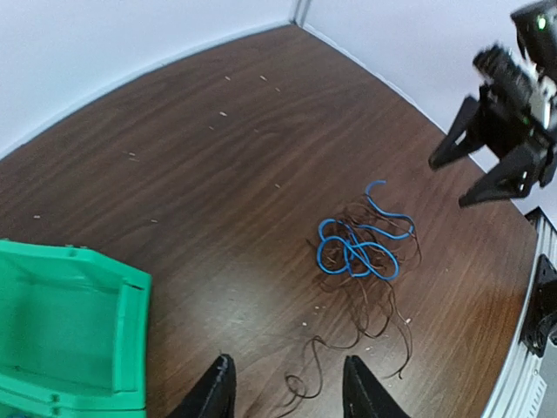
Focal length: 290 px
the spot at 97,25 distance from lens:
0.295 m
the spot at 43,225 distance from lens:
0.259 m
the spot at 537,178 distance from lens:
0.191 m
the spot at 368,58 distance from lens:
0.571 m
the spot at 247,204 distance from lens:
0.331 m
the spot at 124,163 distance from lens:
0.318 m
